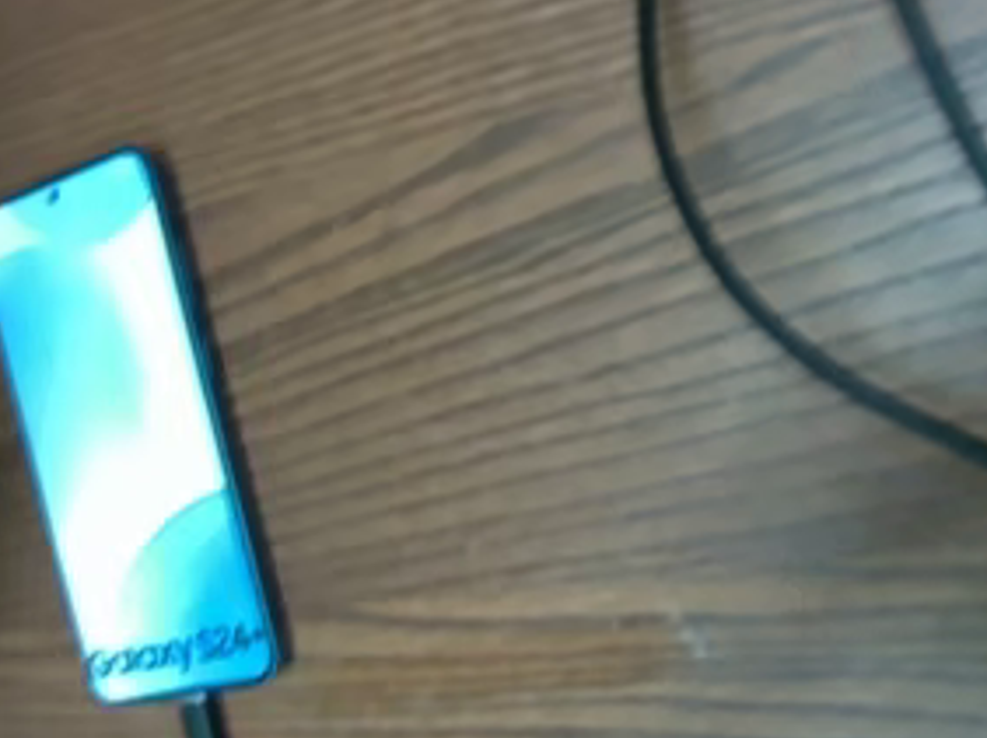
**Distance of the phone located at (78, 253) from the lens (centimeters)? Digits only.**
33.3

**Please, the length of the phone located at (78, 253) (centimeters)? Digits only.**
15.7

